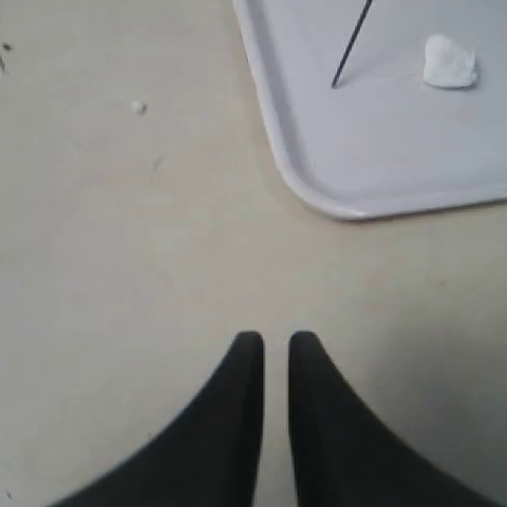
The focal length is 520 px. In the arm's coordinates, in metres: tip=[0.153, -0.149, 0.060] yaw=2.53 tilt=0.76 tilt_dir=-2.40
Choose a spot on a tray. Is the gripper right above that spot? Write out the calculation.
Tray: at (383, 145)
Spot straight below the gripper: (239, 391)
Error right in the picture ≈ 0.064 m
Error up in the picture ≈ 0.107 m
Picture right, in the arm's axes = (cos(yaw), sin(yaw)) = (cos(2.53), sin(2.53)) = (-0.819, 0.574)
Picture up, in the arm's axes = (-sin(yaw), cos(yaw)) = (-0.574, -0.819)
Move = error right × picture right + error up × picture up = 0.064 × (-0.819, 0.574) + 0.107 × (-0.574, -0.819) = (-0.114, -0.051) m
Target = tip + move = (0.153, -0.149) + (-0.114, -0.051) = (0.039, -0.200) m
Distance to move = √((-0.114)² + (-0.051)²) = 0.125 m
Lined up (within 0.02 m)? 0.125 ≥ 0.02, so no
